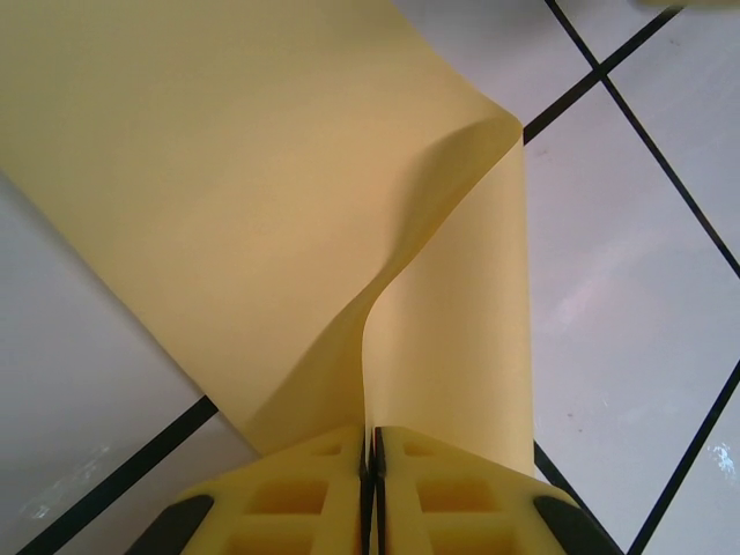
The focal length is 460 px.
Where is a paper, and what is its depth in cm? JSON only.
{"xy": [248, 162], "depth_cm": 9.8}
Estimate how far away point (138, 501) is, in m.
0.081
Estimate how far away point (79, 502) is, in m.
0.078
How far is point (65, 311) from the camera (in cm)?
8.2
